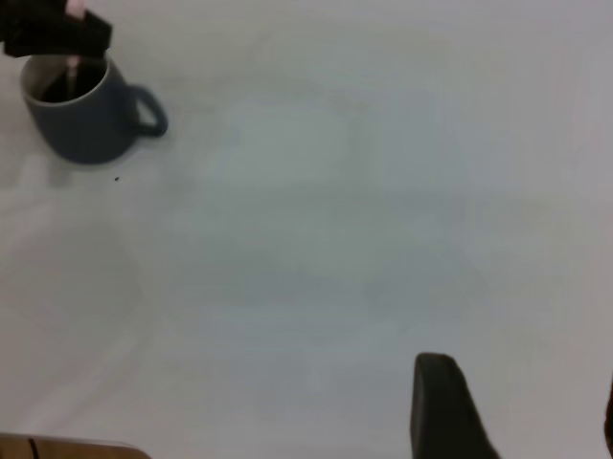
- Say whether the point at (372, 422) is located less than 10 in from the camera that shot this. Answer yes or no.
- no
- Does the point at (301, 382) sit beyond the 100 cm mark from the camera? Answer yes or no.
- no
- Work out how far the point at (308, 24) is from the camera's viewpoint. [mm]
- Its depth is about 678 mm.
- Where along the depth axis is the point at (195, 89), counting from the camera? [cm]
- 63.5 cm from the camera.
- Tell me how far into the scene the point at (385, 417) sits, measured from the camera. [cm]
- 46.6 cm.
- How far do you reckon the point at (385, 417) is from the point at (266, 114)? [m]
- Estimated: 0.329 m.
